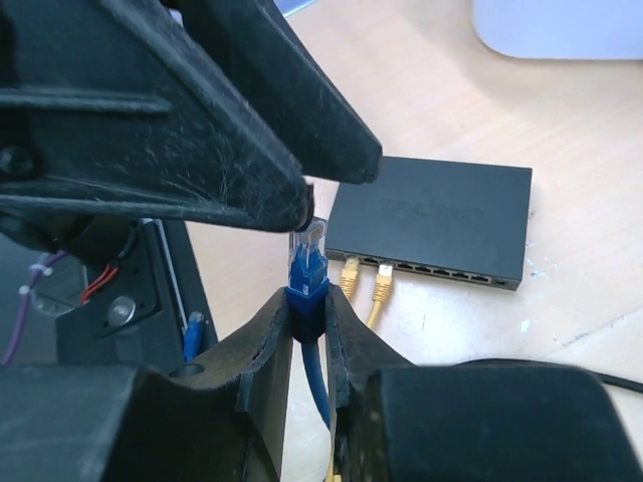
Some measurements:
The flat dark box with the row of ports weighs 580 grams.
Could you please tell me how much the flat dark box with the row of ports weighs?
The flat dark box with the row of ports weighs 580 grams.

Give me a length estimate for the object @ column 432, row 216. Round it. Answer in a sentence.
Based on the photo, the length of the object @ column 432, row 216 is estimated at 6 inches.

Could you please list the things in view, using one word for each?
Gripper, cables, connectors, switch, table

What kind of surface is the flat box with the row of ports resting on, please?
A light wooden tabletop

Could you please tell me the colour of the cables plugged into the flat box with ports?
Yellow

